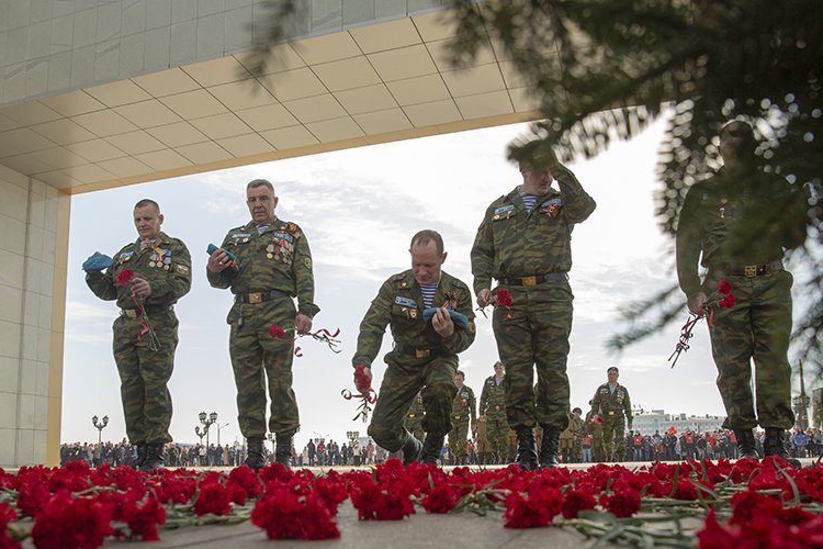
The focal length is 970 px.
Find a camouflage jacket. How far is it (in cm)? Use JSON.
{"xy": [736, 225], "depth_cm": 455.4}
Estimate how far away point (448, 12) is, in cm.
487.4
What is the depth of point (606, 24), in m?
4.686
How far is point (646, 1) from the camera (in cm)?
473.4
